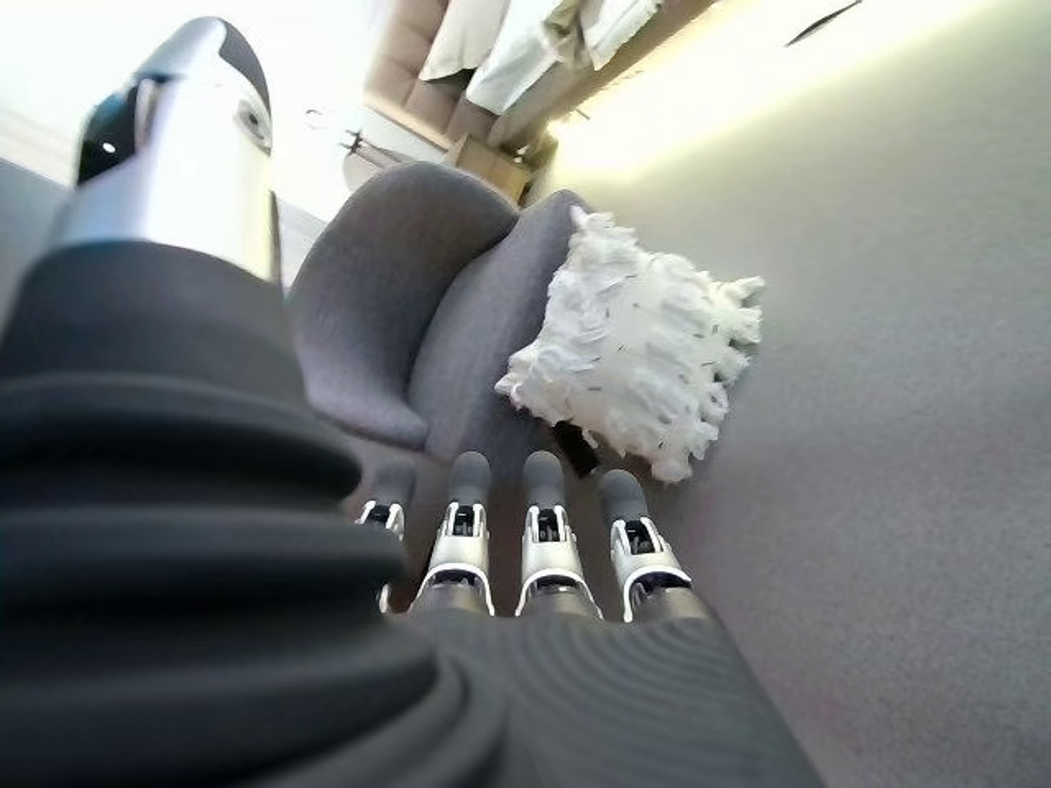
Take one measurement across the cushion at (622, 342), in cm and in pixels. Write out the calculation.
Physical size: about 35.1 cm
Edge pixels: (547, 310), (725, 386)
Size in the image = sqrt((725 - 547)^2 + (386 - 310)^2) = 194 px
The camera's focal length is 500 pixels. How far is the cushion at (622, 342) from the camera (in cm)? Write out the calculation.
Depth = focal length * physical size / size in the image = 500 * 35.1 / 194 = 90.5 cm
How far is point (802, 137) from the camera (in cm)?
105.3
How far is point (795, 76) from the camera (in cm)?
114.6
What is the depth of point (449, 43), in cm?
233.7
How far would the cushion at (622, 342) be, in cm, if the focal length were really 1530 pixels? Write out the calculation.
Depth = focal length * physical size / size in the image = 1530 * 35.1 / 194 = 276.8 cm
